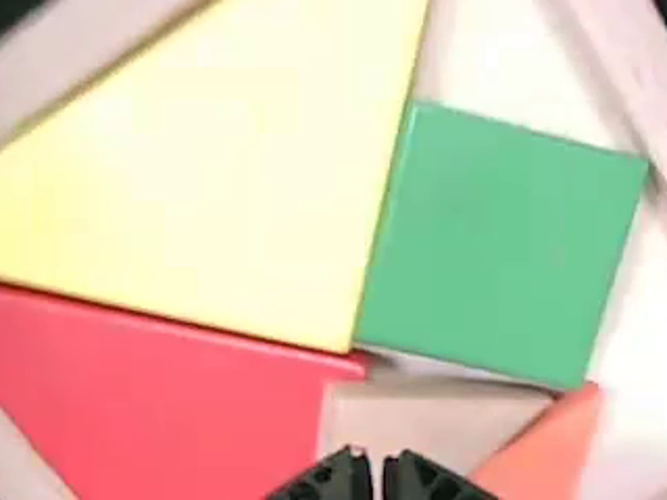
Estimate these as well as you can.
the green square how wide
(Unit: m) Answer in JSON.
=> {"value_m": 0.036}
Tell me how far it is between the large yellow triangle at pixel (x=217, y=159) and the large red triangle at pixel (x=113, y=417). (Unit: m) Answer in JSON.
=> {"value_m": 0.043}
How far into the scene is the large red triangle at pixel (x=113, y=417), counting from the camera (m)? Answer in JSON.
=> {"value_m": 0.145}
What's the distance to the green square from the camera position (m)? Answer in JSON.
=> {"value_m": 0.141}
